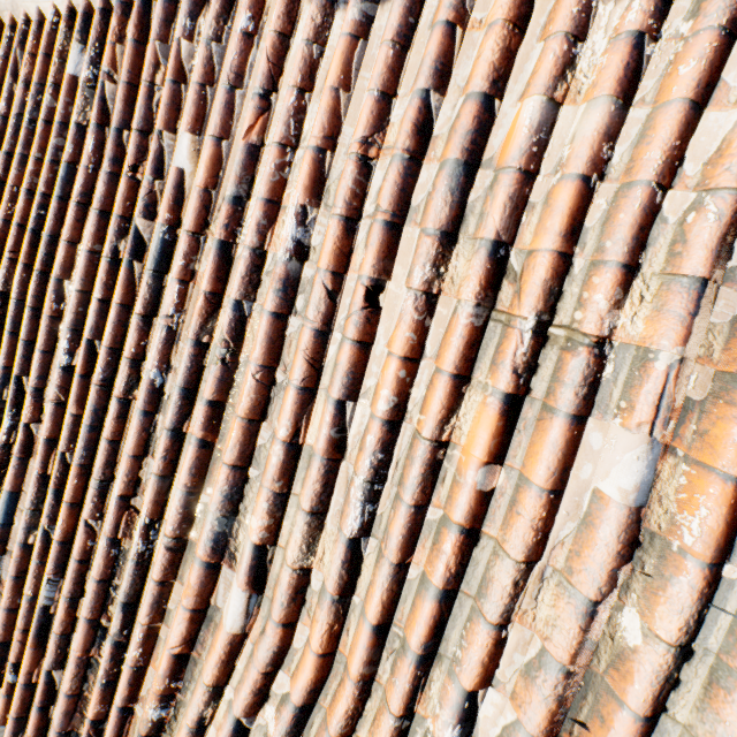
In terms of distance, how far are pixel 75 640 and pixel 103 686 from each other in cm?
27

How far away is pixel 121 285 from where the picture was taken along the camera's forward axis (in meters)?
1.84

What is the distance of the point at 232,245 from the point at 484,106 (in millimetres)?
1095

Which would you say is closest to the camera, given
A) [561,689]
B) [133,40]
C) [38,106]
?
[561,689]

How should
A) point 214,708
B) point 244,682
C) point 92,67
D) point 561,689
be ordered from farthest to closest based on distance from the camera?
point 92,67, point 214,708, point 244,682, point 561,689

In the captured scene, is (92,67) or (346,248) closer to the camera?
(346,248)

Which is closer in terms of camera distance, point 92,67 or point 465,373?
point 465,373

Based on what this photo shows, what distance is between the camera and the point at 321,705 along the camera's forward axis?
52.9 inches

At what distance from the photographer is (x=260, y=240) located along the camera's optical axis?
4.95 feet

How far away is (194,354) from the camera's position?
164 cm

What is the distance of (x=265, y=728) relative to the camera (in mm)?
1441

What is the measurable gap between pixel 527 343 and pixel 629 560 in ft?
2.06

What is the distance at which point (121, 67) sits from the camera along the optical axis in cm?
197

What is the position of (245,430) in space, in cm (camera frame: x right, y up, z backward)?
(-50, -25, -149)

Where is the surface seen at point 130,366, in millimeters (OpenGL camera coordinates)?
(-1161, 8, -1800)

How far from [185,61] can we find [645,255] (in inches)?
82.6

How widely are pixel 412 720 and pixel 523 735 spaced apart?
36cm

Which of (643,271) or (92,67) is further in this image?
(92,67)

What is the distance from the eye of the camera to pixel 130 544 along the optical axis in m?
1.83

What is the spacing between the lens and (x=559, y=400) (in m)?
1.03

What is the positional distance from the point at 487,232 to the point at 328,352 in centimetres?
69

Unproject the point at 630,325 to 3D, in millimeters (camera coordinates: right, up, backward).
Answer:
(713, 118, -1003)

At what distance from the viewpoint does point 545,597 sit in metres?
1.06
